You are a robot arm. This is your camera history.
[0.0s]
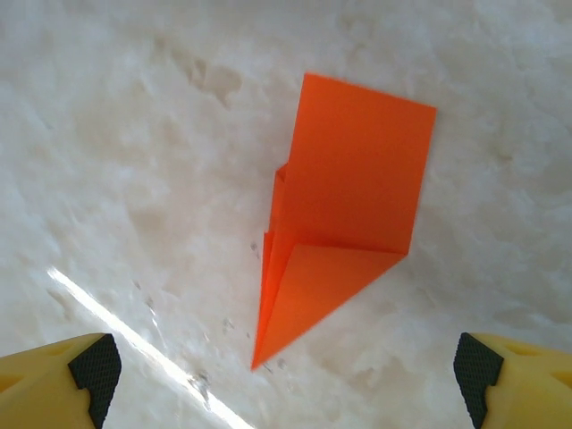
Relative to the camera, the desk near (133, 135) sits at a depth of 0.257 metres.
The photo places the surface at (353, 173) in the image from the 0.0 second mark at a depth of 0.232 metres.
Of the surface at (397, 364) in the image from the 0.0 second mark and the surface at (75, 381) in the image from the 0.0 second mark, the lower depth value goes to the surface at (75, 381) in the image from the 0.0 second mark.
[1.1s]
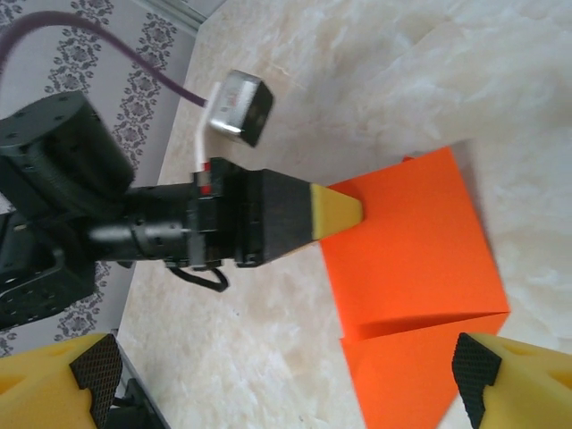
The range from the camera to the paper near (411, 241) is 0.222 metres.
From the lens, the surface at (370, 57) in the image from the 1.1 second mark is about 0.317 metres away.
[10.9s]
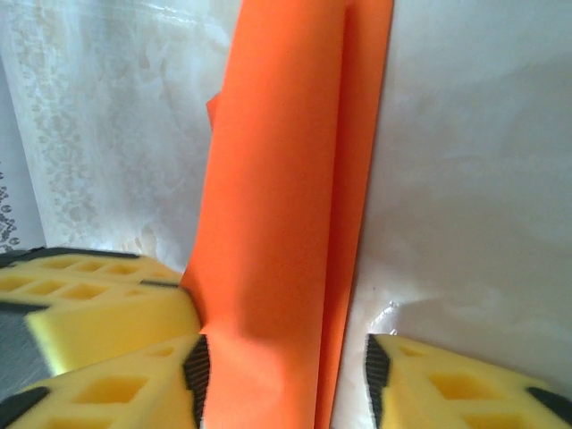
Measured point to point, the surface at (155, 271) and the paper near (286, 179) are 0.059 metres apart.
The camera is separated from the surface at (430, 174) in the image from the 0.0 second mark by 0.253 metres.
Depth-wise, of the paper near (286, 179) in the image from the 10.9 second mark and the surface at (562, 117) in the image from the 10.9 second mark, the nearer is the surface at (562, 117) in the image from the 10.9 second mark.
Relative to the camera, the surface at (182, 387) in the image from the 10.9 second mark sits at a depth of 0.076 metres.
